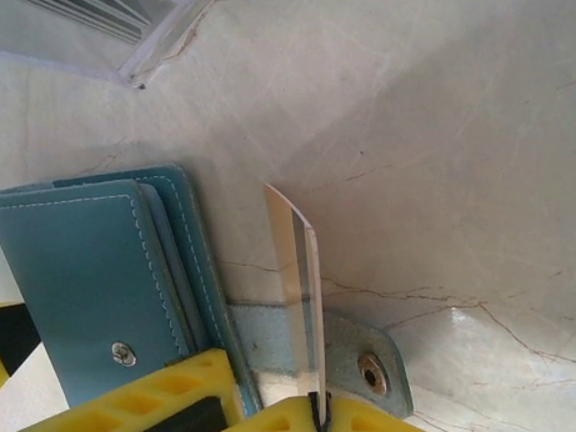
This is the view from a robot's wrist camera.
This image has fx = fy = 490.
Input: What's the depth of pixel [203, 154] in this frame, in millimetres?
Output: 128 mm
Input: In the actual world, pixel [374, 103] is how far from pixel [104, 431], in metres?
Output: 0.086 m
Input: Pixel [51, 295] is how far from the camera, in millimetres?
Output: 155 mm
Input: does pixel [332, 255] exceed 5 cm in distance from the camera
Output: yes
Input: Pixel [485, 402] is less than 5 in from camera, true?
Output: yes
